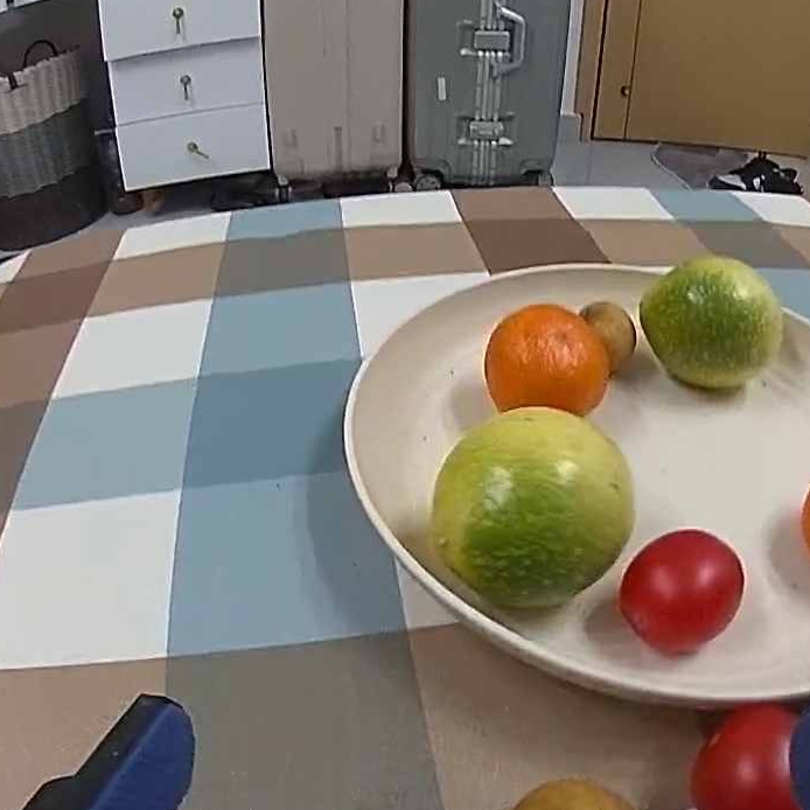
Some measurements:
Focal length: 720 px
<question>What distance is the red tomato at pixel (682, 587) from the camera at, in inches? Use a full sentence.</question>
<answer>The red tomato at pixel (682, 587) sits 7.9 in from the camera.</answer>
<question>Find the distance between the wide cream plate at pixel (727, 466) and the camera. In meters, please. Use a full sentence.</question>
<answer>Along the camera's viewing axis, the wide cream plate at pixel (727, 466) is 0.284 m out.</answer>
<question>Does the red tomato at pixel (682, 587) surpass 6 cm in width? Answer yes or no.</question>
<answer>no</answer>
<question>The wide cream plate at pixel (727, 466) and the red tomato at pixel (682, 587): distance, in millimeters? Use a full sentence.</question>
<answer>distance from the wide cream plate at pixel (727, 466) to the red tomato at pixel (682, 587) is roughly 102 mm</answer>
